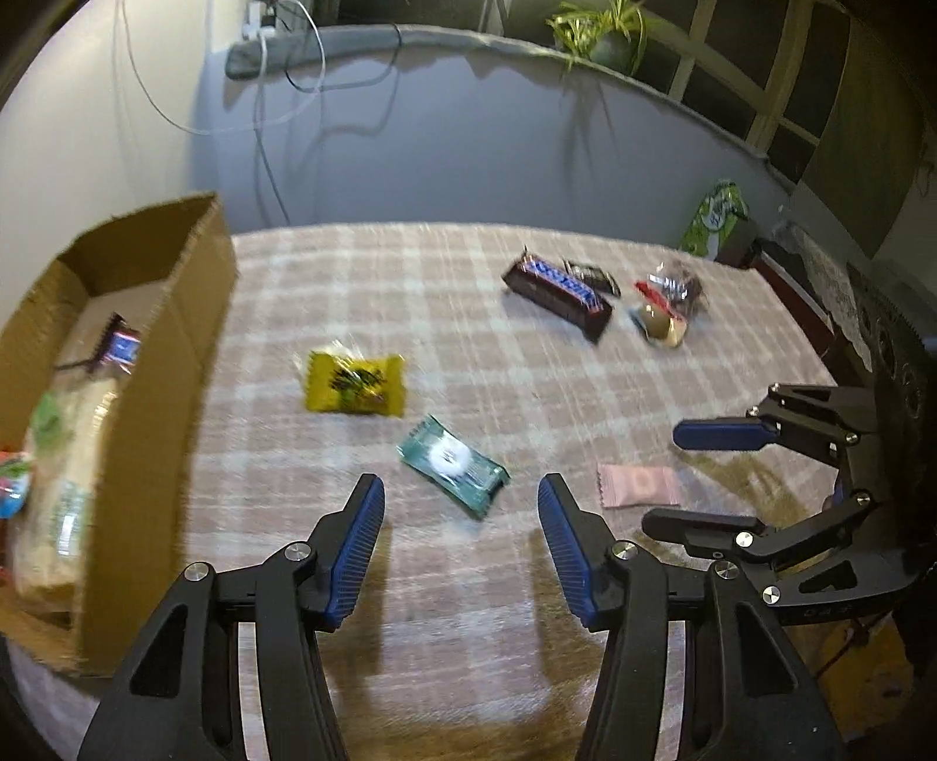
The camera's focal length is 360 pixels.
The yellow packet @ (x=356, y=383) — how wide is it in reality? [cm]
2.7 cm
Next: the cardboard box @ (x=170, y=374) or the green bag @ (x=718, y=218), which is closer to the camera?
The cardboard box
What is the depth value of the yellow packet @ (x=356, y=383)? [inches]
6.3 in
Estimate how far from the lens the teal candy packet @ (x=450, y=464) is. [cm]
15.2 cm
